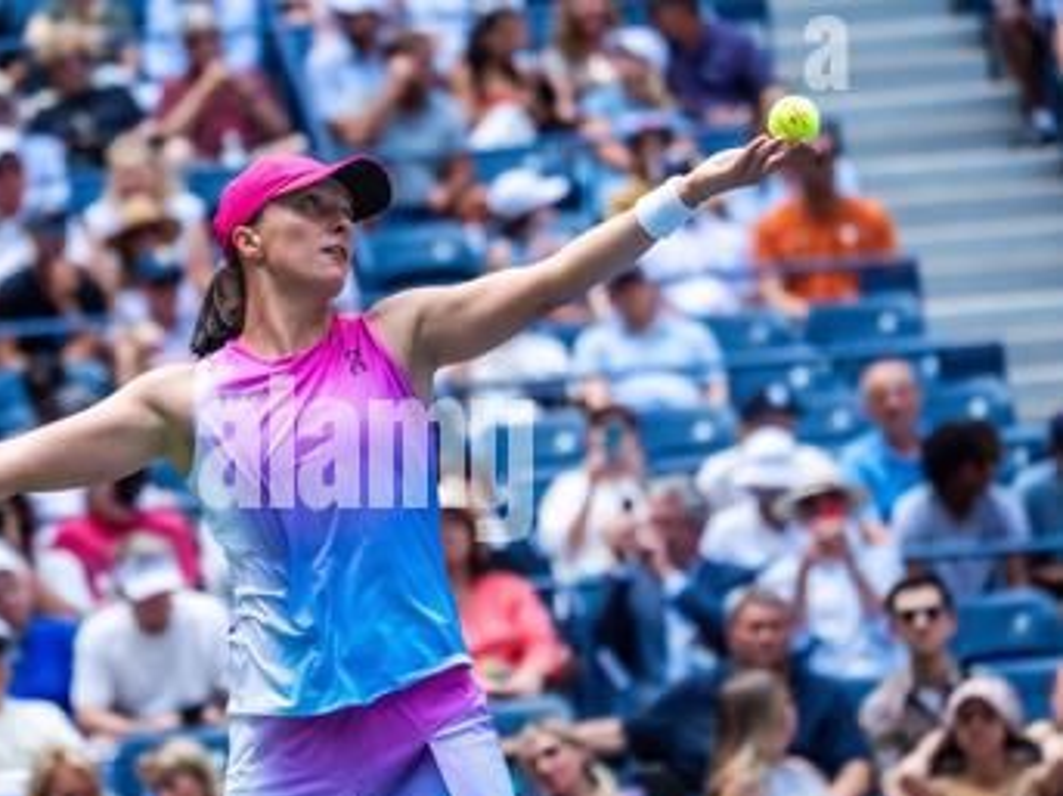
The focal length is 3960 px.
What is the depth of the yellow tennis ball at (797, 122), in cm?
687.1
